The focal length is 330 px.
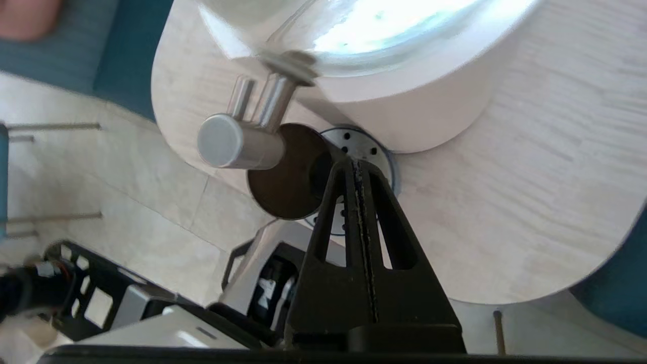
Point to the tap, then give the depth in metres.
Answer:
(237, 140), 0.150 metres

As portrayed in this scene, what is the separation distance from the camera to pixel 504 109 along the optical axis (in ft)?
1.13

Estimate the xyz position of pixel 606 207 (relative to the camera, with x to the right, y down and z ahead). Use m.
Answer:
(0.280, 0.025, 0.313)

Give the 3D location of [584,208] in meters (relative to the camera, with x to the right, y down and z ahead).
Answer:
(0.263, 0.027, 0.319)

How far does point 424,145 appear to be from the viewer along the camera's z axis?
33.4cm

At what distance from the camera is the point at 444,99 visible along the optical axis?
19.6cm

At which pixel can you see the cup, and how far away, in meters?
[287,177], 0.256 meters

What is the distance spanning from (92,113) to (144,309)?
65.40 inches

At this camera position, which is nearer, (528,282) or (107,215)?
(528,282)

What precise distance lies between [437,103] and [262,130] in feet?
0.36

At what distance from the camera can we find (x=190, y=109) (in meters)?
0.49

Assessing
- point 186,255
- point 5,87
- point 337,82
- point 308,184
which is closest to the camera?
point 337,82

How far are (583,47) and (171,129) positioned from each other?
0.54 metres

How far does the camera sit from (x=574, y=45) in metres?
0.32

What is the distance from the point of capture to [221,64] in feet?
1.56

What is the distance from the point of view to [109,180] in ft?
5.58

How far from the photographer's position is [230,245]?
140.1 cm

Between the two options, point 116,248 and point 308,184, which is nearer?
point 308,184

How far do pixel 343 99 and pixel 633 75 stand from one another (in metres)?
0.33
